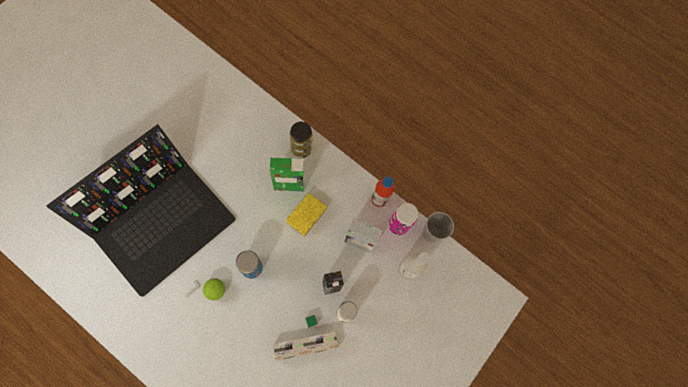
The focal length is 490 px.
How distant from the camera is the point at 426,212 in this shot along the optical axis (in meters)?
2.44

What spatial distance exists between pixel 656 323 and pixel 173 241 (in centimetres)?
223.7

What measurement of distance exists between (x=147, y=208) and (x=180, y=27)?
662 millimetres

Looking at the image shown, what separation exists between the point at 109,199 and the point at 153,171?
0.15 metres

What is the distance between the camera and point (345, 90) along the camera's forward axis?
2604 millimetres

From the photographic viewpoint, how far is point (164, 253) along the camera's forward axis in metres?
1.49

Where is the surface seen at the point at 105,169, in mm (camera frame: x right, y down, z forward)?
(-650, -66, 1347)

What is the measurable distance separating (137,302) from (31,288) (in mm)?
1096

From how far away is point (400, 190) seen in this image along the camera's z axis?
8.079 ft

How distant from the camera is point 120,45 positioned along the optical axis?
169.2cm

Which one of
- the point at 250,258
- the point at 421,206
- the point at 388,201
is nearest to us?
the point at 250,258

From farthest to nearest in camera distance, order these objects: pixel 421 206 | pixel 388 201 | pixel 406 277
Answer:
pixel 421 206, pixel 388 201, pixel 406 277

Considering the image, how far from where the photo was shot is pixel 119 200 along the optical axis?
1457 mm

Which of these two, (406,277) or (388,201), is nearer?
(406,277)

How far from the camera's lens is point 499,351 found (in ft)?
7.45

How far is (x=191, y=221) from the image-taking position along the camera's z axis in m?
1.52

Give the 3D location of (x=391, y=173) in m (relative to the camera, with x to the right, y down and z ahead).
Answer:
(0.242, -0.099, 2.486)

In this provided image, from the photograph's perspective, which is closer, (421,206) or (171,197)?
(171,197)

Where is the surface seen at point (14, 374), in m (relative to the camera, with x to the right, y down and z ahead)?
(-1.403, 0.769, 2.101)

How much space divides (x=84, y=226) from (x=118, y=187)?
14.9cm

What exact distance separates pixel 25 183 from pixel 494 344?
4.992ft

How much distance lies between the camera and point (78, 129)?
1.59m

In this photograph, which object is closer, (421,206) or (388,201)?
(388,201)
